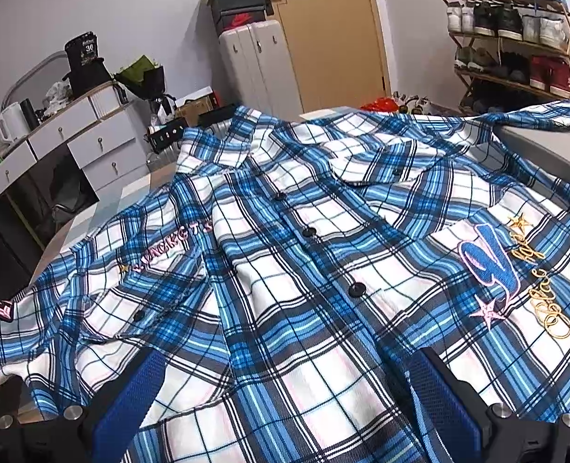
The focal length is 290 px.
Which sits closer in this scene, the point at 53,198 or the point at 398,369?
the point at 398,369

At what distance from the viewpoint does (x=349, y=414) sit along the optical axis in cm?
12.1

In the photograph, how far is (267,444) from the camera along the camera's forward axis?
0.379 feet

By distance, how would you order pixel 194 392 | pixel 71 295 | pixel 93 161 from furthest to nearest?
pixel 93 161 > pixel 71 295 > pixel 194 392

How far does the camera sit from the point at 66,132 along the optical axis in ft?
3.292

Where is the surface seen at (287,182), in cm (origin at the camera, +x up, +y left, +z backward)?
(5.4, -0.3, -31.3)

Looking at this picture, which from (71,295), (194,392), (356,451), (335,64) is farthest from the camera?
(335,64)

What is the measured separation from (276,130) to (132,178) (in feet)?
3.716

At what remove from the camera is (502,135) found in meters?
0.269

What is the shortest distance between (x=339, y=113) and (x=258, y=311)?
1.489 feet

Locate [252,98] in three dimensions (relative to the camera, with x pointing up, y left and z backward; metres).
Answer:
(0.645, 0.153, -1.280)

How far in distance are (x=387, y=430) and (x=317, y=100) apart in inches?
80.95

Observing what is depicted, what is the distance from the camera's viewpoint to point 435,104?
5.260 ft

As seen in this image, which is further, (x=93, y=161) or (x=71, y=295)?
(x=93, y=161)

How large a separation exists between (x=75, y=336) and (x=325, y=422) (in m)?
0.223

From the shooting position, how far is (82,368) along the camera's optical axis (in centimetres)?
16.3

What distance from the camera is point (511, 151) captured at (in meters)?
0.243

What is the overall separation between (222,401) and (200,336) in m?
0.053

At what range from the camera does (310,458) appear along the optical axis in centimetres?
10.7

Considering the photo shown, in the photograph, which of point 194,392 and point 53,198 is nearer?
point 194,392

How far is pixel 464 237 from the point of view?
19.8 cm

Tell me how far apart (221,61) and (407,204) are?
67.33 inches

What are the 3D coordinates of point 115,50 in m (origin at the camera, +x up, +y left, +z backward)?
(1.111, 0.977, -1.223)
